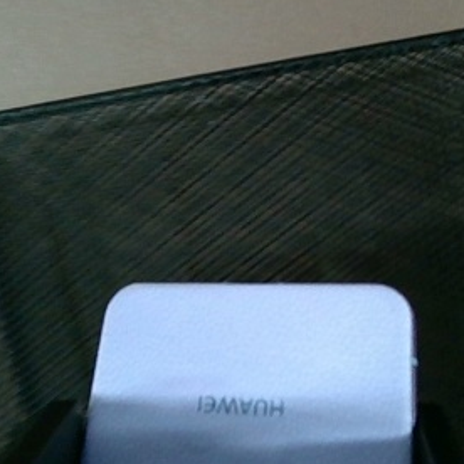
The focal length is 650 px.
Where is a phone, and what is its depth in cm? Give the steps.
Location: (251, 392)
Opposite edges: (84, 437), (412, 437)
Size in the image = 412 - 84 = 328 px
Physical size: about 7.1 cm
Depth = focal length * physical size / size in the image = 650 * 7.1 / 328 = 14.1 cm
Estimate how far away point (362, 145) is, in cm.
25.6
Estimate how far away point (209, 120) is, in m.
0.259
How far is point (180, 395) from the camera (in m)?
0.143
